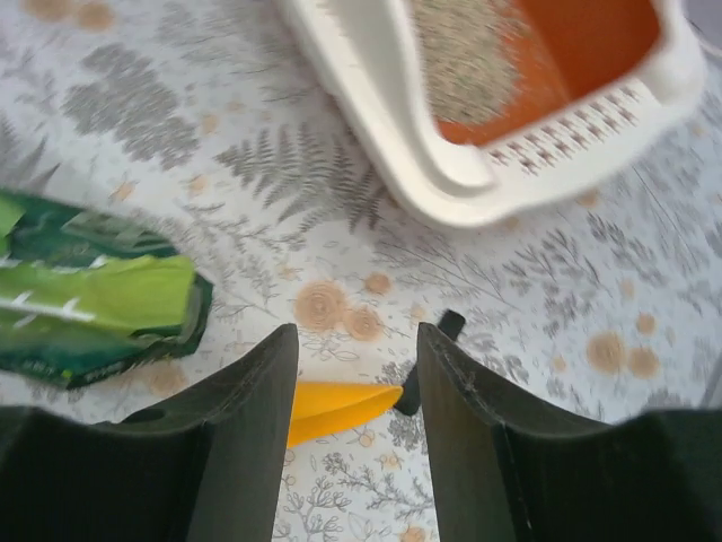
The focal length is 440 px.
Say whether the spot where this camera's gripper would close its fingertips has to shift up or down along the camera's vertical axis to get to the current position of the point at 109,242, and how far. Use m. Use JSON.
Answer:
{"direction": "up", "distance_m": 0.041}

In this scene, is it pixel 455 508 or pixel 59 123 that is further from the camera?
pixel 59 123

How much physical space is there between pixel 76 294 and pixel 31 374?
8.6 cm

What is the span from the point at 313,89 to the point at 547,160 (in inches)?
8.91

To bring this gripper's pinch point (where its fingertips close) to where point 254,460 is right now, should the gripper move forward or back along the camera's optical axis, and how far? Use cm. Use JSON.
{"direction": "back", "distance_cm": 6.0}

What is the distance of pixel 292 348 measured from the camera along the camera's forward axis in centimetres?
13.8

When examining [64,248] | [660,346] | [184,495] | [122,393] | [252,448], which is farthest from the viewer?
[660,346]

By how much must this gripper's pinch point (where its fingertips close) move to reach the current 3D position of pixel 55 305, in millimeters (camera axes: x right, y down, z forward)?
(-133, -6, 44)

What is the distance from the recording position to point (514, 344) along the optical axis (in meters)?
0.415

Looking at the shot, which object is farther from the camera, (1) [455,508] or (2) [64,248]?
(2) [64,248]

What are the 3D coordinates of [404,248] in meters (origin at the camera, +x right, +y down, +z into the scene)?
(0.040, -0.025, 0.411)

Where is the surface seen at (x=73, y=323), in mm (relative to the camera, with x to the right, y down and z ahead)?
(-131, 22, 199)

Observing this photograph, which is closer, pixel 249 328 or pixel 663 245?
pixel 249 328

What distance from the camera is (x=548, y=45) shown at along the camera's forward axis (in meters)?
0.446

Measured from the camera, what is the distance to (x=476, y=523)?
0.078 meters

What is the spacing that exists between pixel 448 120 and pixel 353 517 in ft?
1.210

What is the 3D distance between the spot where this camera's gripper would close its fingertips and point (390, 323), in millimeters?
254

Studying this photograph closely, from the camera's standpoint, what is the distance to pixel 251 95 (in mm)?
409

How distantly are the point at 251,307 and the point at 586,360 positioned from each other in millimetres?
319

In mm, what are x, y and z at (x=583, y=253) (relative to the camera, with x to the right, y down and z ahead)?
(221, -22, 439)

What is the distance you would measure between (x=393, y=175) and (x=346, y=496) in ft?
0.879

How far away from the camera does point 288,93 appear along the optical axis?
1.361ft

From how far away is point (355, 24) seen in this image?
29.5cm

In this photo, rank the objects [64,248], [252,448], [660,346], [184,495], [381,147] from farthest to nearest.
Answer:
[660,346] → [381,147] → [64,248] → [252,448] → [184,495]

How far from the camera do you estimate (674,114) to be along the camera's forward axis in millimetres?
342

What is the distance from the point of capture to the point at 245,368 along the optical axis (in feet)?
0.333

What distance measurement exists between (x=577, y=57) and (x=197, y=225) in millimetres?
392
